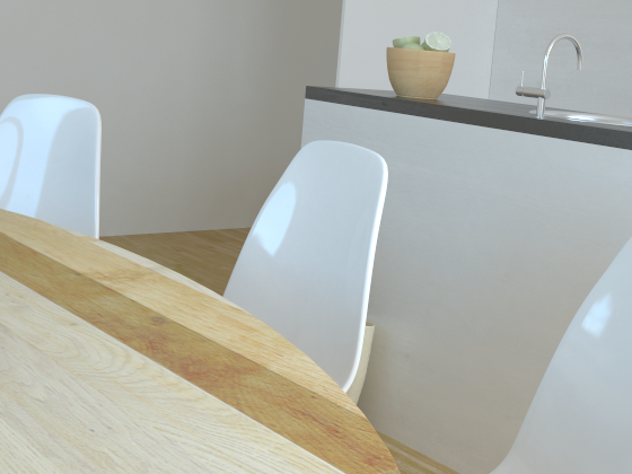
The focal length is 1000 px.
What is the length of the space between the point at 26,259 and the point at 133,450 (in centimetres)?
72

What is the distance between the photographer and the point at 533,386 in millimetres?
2438

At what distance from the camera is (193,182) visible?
5.53 metres

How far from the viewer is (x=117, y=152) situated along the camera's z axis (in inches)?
206

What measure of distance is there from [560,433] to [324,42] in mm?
4737

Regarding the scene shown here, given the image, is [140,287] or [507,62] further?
[507,62]

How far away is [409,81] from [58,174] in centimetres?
102

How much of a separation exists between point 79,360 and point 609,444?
0.68 meters

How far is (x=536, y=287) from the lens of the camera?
2.41m

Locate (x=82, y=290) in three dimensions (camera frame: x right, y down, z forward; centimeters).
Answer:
(-31, 7, 137)

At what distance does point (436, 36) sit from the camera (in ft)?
9.37

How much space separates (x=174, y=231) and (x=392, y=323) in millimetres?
2878

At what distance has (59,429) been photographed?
2.98 ft

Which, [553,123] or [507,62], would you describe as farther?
[507,62]

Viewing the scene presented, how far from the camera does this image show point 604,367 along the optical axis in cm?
133

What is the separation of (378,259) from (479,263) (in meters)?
0.39

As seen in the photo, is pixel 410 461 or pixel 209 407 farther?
pixel 410 461

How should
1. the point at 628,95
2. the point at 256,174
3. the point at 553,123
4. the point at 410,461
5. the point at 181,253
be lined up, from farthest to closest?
the point at 256,174 > the point at 181,253 > the point at 628,95 > the point at 410,461 > the point at 553,123

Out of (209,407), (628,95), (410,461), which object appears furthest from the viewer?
(628,95)

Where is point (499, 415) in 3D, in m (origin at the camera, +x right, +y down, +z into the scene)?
(0.46, 0.45, 2.53)

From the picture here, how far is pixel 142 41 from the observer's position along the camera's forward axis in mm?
5172

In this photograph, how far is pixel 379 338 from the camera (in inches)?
113

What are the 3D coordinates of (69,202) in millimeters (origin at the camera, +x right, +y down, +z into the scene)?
(-579, -84, 2414)
